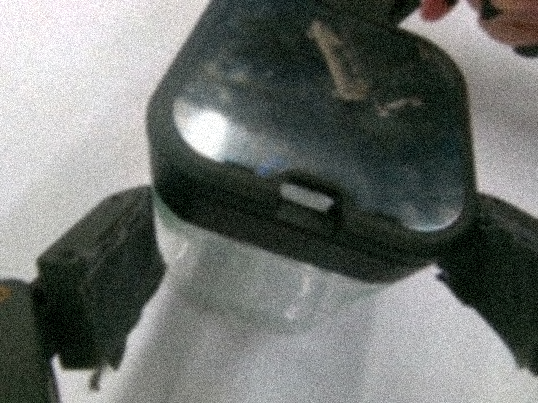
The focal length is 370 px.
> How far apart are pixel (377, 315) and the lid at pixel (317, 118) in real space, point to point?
102 mm
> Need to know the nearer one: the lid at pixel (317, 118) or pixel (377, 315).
The lid at pixel (317, 118)
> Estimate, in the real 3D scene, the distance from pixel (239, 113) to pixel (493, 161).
200 mm
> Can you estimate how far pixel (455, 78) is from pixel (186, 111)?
79 mm
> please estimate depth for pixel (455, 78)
107 mm
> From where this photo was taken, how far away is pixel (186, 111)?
79 mm
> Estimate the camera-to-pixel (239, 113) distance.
82 mm
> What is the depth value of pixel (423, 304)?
163 mm
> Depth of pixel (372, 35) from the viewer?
110 mm
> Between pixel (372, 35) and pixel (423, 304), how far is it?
115 mm
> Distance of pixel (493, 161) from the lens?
223 mm
